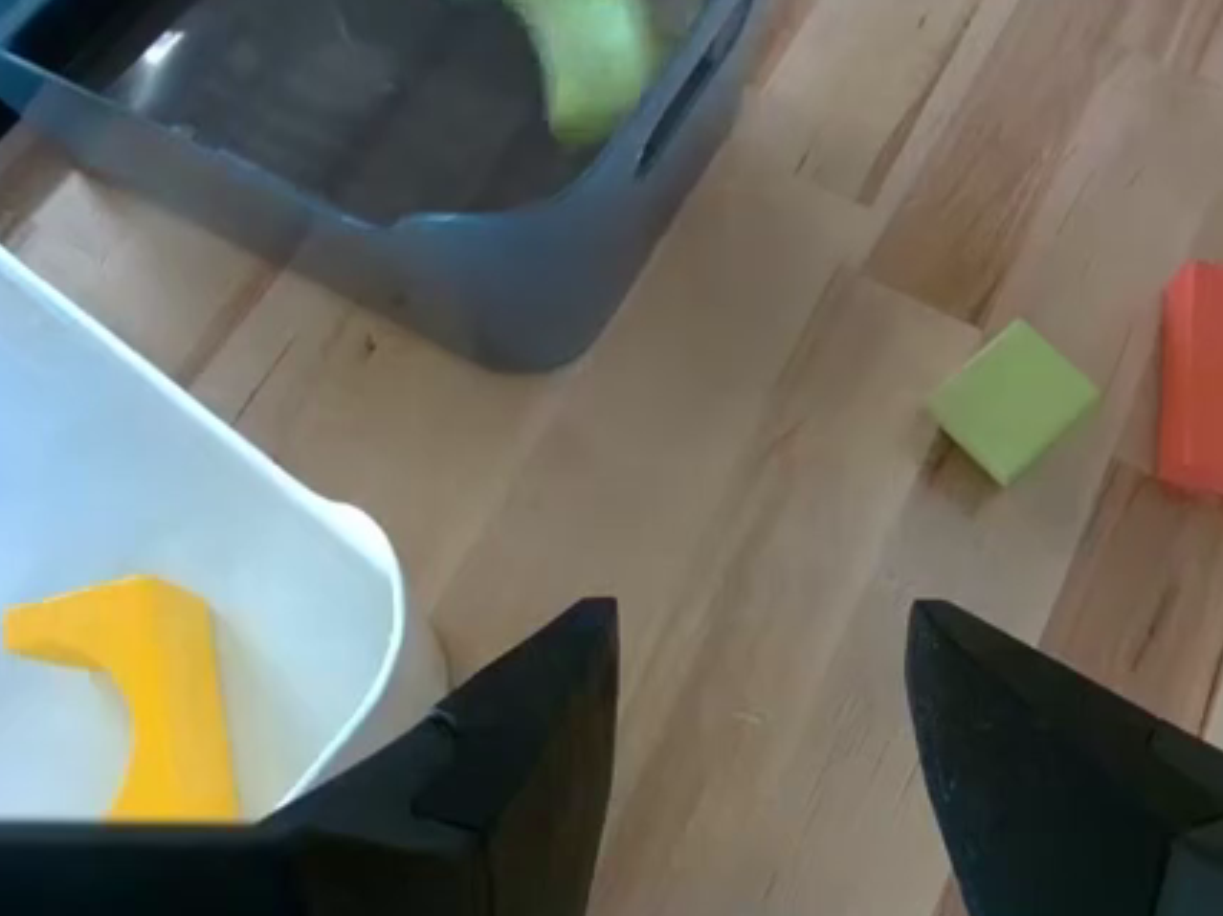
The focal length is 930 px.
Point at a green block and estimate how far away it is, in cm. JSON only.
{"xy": [1014, 400], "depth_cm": 23.4}
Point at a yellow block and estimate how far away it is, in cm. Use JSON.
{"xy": [127, 630], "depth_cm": 20.5}
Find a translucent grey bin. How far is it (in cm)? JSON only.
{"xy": [300, 93], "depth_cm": 27.8}
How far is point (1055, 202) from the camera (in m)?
0.28
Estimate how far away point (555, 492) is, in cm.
23.9
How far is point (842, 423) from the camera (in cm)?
24.8
